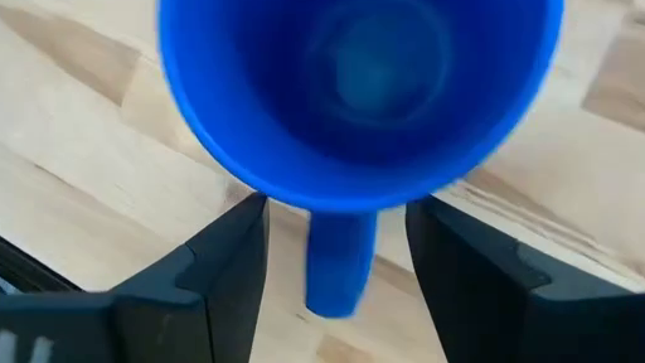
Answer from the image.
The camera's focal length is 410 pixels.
the blue handled plastic mug left or right of hand = Right
